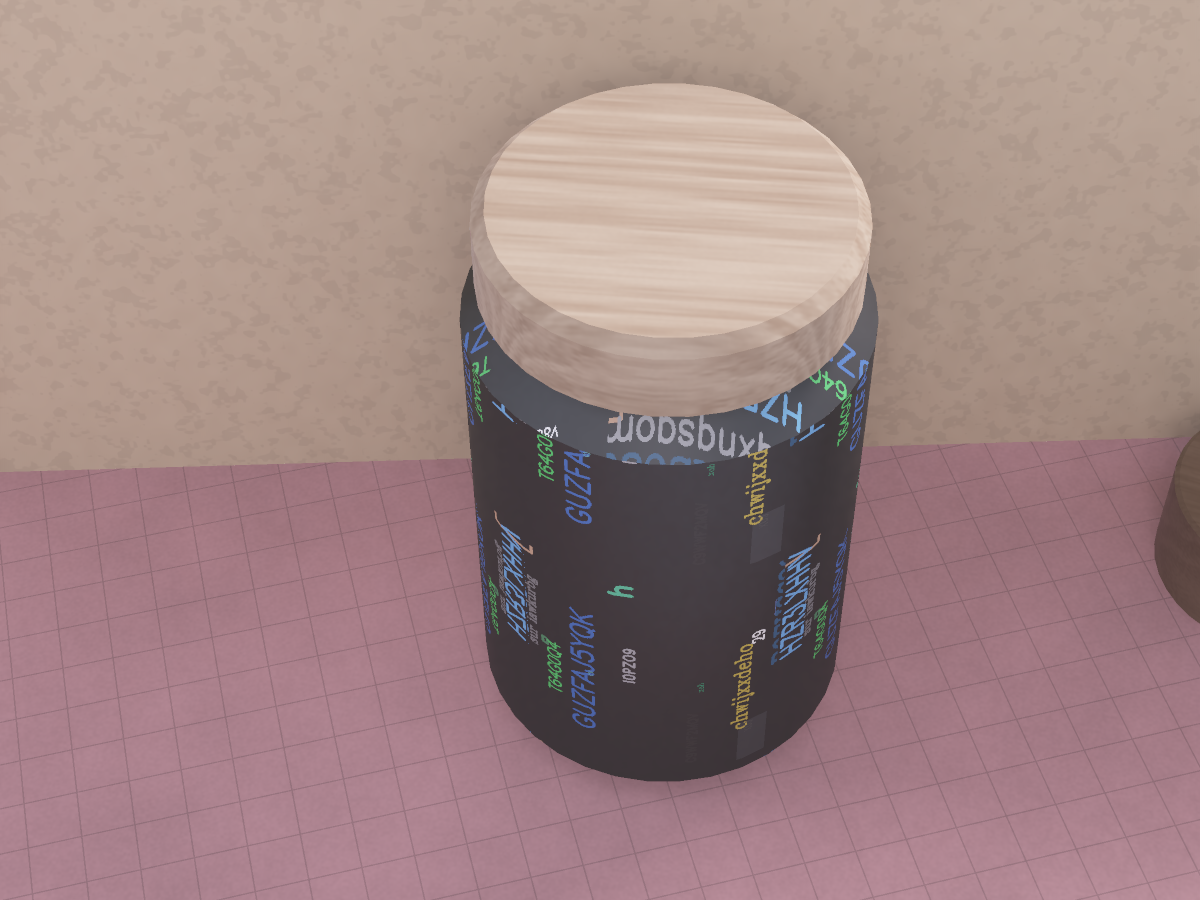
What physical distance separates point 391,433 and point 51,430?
0.062 meters

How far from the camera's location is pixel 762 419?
29.1 cm

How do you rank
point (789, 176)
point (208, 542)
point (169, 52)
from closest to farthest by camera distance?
point (789, 176)
point (169, 52)
point (208, 542)

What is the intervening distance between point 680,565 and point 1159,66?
11.3 centimetres

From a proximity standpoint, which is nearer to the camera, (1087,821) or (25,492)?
(1087,821)

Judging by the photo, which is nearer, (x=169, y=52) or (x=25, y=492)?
(x=169, y=52)

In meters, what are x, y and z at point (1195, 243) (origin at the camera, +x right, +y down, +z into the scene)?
(0.101, -0.035, 0.367)

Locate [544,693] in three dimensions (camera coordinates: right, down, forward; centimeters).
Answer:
(-0.9, 3.9, 34.2)

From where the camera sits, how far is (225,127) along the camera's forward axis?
0.341 metres

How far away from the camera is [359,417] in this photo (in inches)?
15.49

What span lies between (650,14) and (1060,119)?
70 mm

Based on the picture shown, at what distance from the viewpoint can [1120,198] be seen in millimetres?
358

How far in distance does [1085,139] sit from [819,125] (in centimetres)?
4.4

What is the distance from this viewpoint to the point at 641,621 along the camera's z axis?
0.317 meters

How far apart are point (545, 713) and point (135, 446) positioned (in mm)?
102

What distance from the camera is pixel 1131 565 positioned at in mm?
385

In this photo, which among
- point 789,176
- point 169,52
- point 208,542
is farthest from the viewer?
point 208,542

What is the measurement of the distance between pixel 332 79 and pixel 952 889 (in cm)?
16.1

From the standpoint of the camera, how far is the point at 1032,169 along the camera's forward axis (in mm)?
353

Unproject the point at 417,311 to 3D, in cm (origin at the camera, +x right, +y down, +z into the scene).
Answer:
(-3.2, -2.4, 37.3)

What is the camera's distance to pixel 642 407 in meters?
0.285

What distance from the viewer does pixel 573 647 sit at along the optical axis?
0.327m
